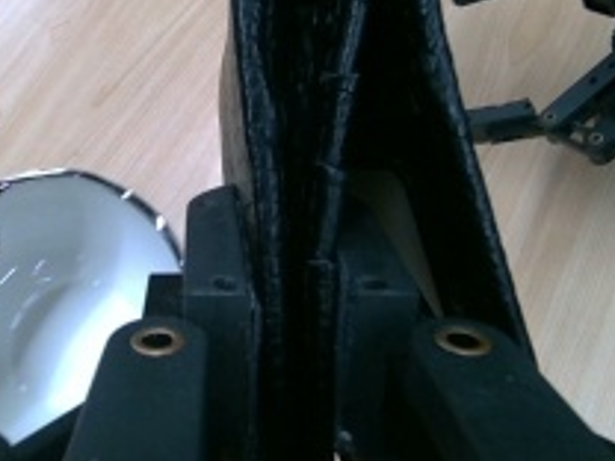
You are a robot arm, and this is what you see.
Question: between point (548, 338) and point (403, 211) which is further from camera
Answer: Point (548, 338)

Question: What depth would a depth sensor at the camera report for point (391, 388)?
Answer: Approximately 7.9 cm

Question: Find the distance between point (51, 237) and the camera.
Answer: Approximately 30.6 cm

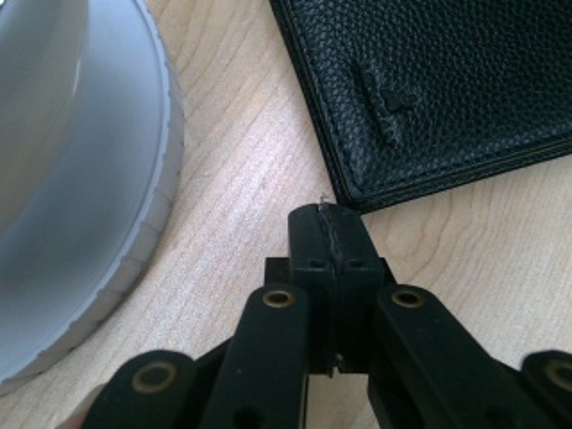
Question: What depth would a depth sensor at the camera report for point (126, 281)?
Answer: Approximately 10.8 cm

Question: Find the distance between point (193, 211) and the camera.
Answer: Approximately 11.9 cm

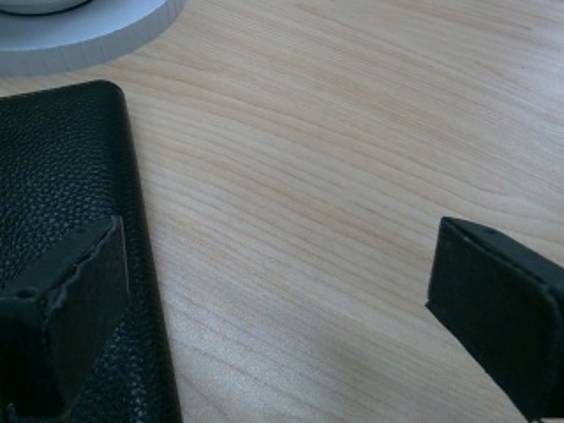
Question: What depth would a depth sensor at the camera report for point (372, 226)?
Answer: Approximately 16.1 cm

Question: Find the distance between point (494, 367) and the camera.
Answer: Approximately 8.0 cm

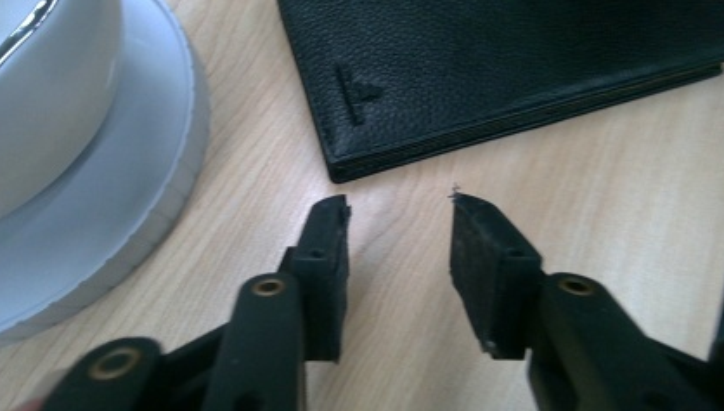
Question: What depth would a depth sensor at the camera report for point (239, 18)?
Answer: Approximately 17.0 cm

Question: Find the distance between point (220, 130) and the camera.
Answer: Approximately 15.2 cm

